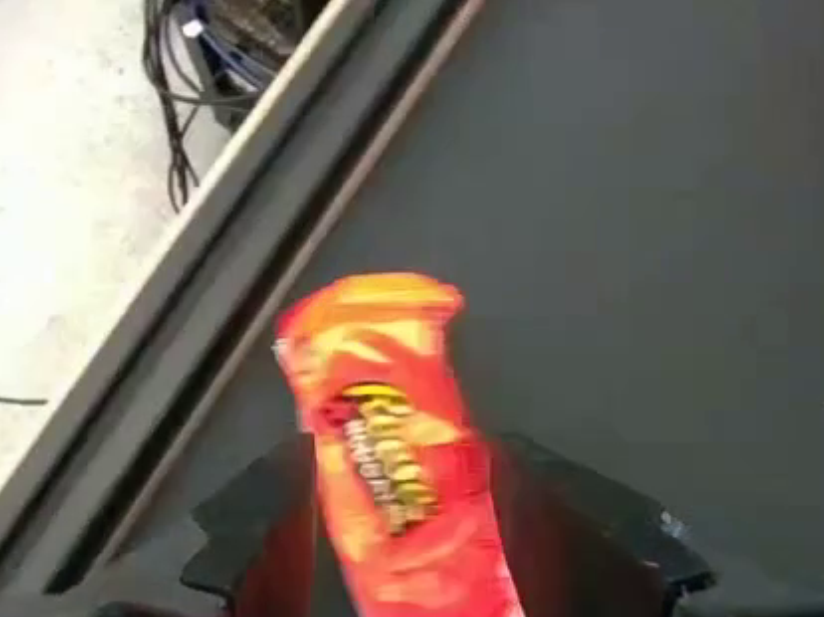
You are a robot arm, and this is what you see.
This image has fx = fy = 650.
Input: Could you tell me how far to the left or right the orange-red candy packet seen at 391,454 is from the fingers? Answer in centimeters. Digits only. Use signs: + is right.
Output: -0.2
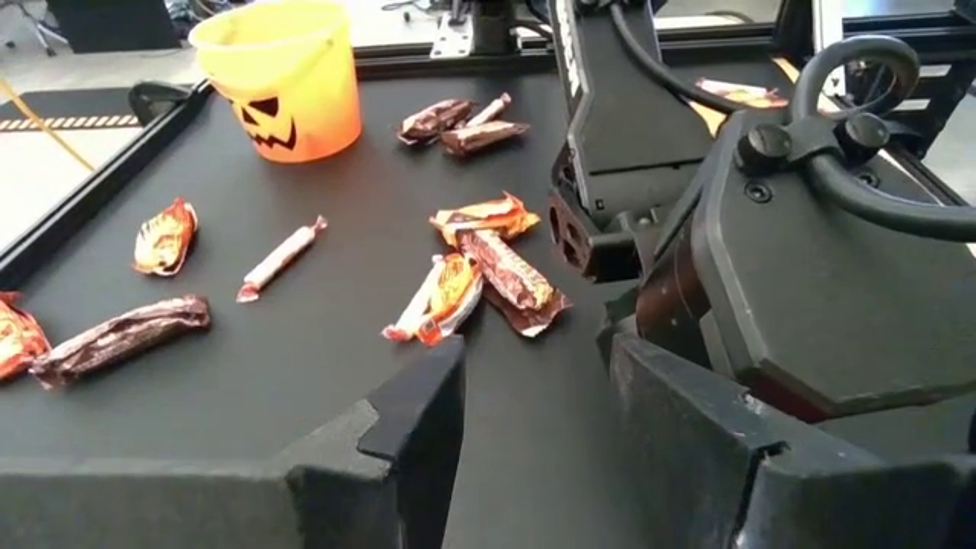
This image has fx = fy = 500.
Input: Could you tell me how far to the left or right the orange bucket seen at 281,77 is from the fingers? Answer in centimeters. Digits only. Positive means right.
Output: -19.4
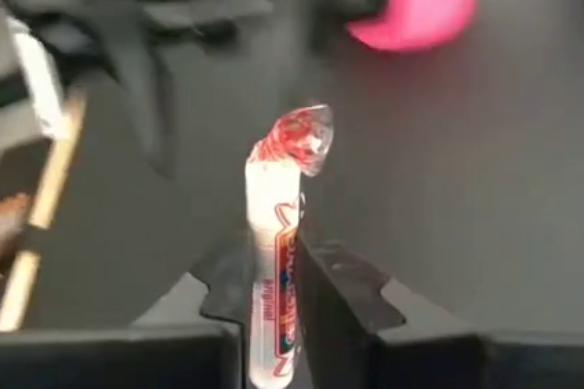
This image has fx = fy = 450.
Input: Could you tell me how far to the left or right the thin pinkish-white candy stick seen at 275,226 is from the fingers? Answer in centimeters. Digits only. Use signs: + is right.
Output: -0.2
